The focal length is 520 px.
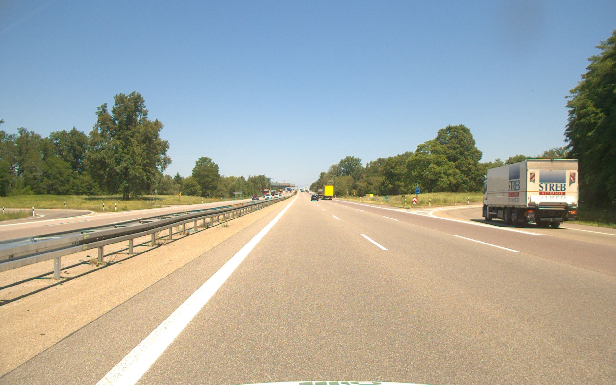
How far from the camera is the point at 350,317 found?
258 inches

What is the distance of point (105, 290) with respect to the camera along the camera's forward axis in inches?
325

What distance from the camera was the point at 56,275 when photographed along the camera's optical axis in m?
9.09

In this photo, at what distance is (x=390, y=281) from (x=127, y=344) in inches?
204

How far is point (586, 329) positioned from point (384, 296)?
2.81 meters

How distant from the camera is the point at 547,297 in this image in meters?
8.15

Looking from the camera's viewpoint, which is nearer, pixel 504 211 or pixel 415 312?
pixel 415 312

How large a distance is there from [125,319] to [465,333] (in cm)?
408

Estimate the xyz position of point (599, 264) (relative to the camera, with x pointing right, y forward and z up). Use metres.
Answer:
(6.76, 12.23, -1.69)

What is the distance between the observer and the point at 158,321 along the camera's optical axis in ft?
20.4

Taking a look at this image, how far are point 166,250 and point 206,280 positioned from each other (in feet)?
18.0

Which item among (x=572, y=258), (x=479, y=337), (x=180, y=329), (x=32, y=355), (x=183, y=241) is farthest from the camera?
(x=183, y=241)

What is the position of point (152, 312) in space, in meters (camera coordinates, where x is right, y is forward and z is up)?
(-2.10, 6.76, -1.52)

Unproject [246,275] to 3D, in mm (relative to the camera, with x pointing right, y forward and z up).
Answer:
(-1264, 9890, -1565)

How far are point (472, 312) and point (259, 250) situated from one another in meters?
8.32

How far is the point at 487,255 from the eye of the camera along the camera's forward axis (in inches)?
543

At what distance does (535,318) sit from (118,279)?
6930mm

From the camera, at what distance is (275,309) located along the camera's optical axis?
22.8 feet

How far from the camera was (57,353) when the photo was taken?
16.4 ft

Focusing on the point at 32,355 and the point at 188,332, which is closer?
the point at 32,355

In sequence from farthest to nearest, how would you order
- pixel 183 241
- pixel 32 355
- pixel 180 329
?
pixel 183 241
pixel 180 329
pixel 32 355

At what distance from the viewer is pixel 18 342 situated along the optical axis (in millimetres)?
5317

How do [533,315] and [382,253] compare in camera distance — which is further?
[382,253]
